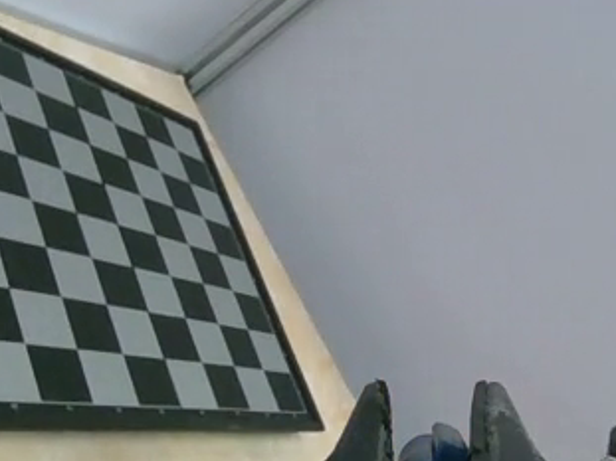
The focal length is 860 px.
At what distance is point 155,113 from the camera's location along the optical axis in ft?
2.520

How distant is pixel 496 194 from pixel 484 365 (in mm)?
164

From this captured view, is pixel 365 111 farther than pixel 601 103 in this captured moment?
Yes

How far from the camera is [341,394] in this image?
0.786 m

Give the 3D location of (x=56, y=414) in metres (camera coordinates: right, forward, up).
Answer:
(-0.132, 0.476, -0.099)

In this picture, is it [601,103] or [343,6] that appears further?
[343,6]

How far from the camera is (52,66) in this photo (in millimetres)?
682

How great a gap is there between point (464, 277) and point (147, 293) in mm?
336

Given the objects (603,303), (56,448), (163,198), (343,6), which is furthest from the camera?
(343,6)

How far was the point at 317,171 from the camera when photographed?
0.900m

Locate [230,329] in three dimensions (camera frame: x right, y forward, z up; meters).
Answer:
(-0.056, 0.659, -0.075)

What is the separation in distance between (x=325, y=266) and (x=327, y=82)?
18.9 cm

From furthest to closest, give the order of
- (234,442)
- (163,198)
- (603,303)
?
1. (603,303)
2. (163,198)
3. (234,442)

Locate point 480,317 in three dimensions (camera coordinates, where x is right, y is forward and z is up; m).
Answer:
(0.167, 0.809, -0.084)

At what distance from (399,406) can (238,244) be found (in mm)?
237

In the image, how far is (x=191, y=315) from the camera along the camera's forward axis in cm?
63.0

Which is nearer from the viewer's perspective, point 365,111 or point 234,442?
point 234,442

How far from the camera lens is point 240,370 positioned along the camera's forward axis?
63.7cm

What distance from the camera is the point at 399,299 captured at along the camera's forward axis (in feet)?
2.785

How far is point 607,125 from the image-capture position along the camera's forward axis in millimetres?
764

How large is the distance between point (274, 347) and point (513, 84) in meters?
0.342

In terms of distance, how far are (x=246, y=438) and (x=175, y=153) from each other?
0.847ft

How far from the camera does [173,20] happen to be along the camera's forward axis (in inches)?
34.34
